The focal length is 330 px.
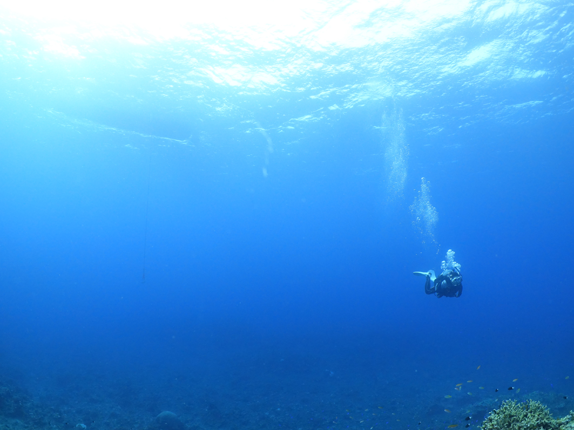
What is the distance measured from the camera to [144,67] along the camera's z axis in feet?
59.9

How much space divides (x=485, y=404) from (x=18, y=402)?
1661cm

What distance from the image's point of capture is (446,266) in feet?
62.4

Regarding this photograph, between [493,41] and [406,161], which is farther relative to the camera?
[406,161]

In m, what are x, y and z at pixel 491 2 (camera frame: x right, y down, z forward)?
(8.41, -8.75, 13.73)

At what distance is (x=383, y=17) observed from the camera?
1431 cm

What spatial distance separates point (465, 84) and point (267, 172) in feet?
86.2

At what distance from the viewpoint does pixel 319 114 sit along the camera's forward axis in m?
24.3

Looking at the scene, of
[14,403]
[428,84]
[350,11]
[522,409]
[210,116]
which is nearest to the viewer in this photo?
[522,409]

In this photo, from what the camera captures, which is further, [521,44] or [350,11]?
[521,44]

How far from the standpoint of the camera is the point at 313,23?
14597 mm

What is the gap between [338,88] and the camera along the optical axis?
20.4 metres

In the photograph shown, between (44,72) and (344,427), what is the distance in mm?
24166

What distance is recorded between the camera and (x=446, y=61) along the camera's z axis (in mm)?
18024

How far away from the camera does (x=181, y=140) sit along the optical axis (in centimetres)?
2985

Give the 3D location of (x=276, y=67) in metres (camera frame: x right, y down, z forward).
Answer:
(-0.58, -7.96, 18.03)

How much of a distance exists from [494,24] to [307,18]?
8478 mm

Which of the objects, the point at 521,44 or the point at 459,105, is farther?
the point at 459,105

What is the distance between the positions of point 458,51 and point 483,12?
2856mm

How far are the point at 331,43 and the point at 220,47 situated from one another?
537 cm

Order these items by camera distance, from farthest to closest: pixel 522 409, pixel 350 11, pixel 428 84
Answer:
pixel 428 84 → pixel 350 11 → pixel 522 409

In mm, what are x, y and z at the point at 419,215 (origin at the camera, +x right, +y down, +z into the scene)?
(30395, -12, 76360)

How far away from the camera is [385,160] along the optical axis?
37.3m
